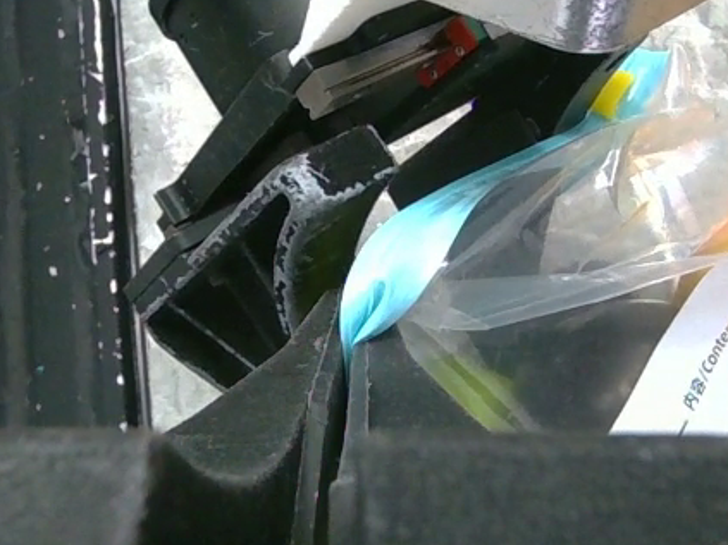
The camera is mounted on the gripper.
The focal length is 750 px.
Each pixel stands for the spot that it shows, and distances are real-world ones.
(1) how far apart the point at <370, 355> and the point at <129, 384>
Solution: ~23.5cm
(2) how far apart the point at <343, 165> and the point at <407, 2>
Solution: ~3.6cm
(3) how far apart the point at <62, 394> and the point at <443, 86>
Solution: ~23.4cm
